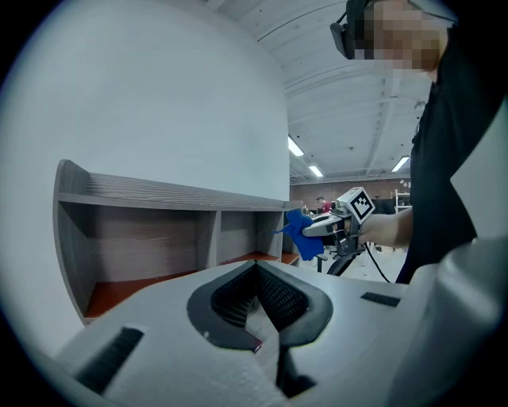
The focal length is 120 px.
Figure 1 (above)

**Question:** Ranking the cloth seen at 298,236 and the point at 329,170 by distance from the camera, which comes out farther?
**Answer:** The point at 329,170 is deeper.

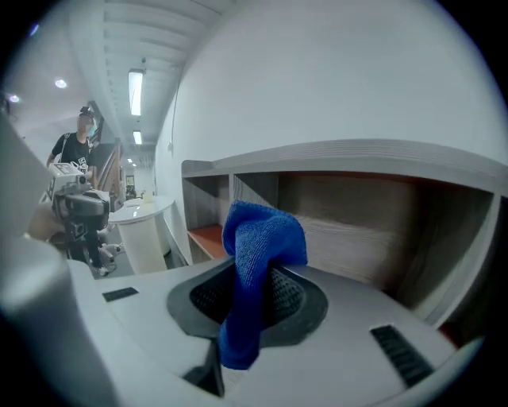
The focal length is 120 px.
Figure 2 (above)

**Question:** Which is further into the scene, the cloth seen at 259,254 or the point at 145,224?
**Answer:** the point at 145,224

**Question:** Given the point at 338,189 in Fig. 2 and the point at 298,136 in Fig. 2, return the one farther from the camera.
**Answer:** The point at 298,136 in Fig. 2 is farther.

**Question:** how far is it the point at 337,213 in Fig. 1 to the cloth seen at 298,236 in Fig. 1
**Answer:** Somewhere around 118 mm.

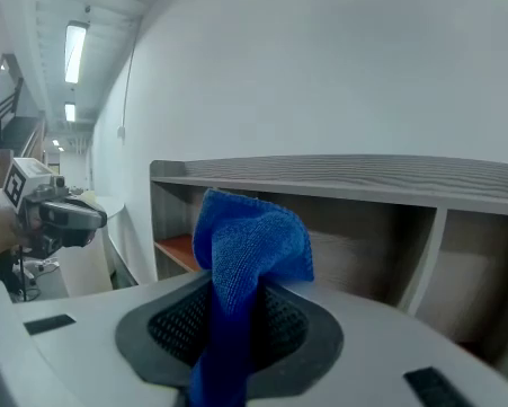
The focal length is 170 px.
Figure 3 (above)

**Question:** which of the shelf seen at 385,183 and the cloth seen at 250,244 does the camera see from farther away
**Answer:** My answer is the shelf.

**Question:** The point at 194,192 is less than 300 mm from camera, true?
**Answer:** Nope

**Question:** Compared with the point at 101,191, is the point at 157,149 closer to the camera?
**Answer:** Yep

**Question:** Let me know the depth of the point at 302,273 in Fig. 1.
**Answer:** That's 80 mm.

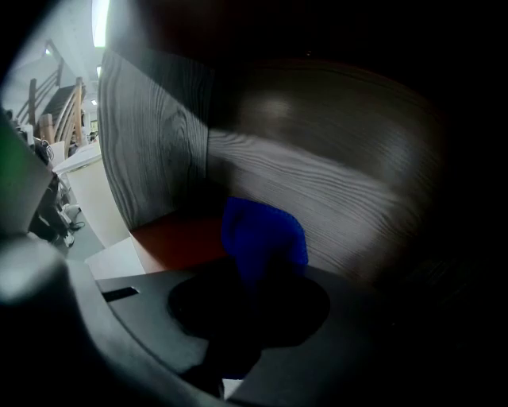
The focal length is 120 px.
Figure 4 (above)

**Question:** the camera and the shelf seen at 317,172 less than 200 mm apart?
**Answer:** Yep

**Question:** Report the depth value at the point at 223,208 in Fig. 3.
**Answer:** About 112 mm.

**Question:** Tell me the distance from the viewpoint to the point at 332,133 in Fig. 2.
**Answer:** The depth is 179 mm.

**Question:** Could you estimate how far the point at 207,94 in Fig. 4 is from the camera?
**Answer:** That's 121 mm.

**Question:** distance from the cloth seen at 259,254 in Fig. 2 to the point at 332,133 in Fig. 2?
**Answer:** ~235 mm

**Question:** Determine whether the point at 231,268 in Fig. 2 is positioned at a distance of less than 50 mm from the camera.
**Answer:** Nope

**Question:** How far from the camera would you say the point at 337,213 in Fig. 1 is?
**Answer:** Estimated at 276 mm.

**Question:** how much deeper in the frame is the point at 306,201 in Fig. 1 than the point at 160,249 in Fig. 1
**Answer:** Around 4812 mm deeper.

